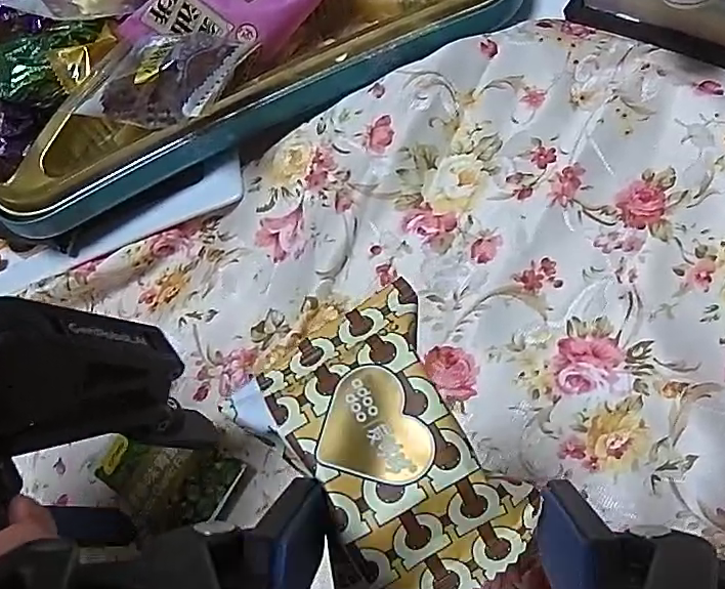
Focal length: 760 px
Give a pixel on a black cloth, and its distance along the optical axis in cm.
not in this picture

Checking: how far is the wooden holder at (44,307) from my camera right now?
no wooden holder in view

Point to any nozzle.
not in this picture

Depth estimate for the spot at pixel (137,486), please.
31.9 cm

Point to a green packet, then give the depth in cm.
(173,480), 31.4 cm

